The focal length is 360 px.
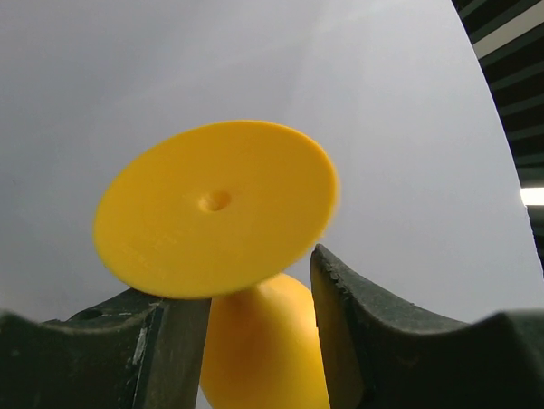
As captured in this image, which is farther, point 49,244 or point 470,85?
point 470,85

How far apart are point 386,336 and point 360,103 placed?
0.592 meters

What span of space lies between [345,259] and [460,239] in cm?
20.7

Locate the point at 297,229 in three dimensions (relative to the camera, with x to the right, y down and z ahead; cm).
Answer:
(0.7, 0.7, 9.9)

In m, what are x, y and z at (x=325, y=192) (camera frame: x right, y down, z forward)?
(0.016, -0.004, 0.107)

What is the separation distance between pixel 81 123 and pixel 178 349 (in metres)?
0.593

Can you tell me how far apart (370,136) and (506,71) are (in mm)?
1997

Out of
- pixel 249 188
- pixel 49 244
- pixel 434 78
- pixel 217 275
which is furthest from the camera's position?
pixel 434 78

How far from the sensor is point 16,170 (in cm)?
56.6

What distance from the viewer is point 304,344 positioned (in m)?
0.145

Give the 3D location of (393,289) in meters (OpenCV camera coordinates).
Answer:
(0.208, 0.146, 0.610)

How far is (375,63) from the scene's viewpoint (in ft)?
1.998

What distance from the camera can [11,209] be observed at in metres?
0.562

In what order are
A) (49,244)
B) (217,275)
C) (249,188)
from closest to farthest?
(217,275) < (249,188) < (49,244)

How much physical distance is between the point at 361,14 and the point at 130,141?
0.450 metres

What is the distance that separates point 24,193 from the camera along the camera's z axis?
56.6 centimetres

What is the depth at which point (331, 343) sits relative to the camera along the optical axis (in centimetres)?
10.3

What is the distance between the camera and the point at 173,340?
8.9 cm

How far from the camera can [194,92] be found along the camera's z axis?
0.594m

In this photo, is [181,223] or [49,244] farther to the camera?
[49,244]

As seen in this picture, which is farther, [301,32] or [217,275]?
[301,32]

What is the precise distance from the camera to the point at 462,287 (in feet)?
2.041
